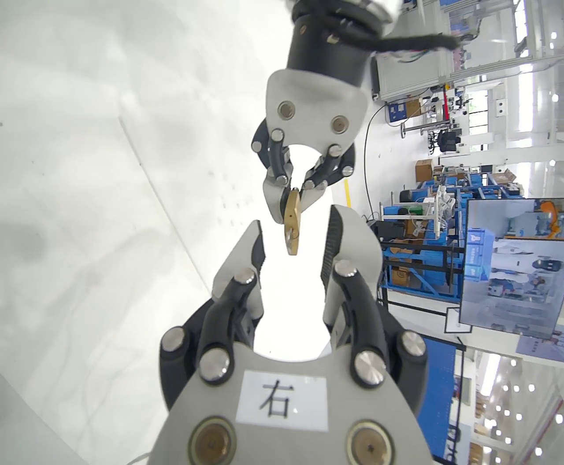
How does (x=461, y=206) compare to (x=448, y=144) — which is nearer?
(x=461, y=206)

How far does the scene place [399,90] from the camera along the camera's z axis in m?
2.813

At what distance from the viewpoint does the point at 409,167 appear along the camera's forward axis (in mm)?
5055

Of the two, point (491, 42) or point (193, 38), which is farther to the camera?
point (491, 42)

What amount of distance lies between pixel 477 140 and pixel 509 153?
803 millimetres

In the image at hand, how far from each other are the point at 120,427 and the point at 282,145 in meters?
0.381

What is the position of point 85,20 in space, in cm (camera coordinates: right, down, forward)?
(-21.0, -20.8, 18.3)

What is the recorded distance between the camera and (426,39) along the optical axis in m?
0.113

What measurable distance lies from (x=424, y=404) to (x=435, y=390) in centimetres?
23.2

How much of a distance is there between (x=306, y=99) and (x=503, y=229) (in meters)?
2.384

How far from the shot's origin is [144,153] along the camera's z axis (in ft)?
0.781

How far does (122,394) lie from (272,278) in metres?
0.268

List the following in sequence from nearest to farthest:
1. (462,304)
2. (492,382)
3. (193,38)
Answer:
(193,38), (462,304), (492,382)

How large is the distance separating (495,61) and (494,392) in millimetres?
6192

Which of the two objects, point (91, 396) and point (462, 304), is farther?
point (462, 304)

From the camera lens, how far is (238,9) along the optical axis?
1.035 ft

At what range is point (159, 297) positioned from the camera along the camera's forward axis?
25.8 cm

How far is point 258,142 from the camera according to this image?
0.549 feet

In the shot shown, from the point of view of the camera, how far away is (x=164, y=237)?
26.0 centimetres

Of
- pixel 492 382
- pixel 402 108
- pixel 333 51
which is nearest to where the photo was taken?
pixel 333 51

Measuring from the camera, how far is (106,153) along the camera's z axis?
21.2 centimetres

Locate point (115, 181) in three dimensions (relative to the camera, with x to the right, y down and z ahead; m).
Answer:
(-0.188, -0.042, 0.219)

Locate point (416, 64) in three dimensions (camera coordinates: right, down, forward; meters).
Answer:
(1.656, -1.989, 2.568)
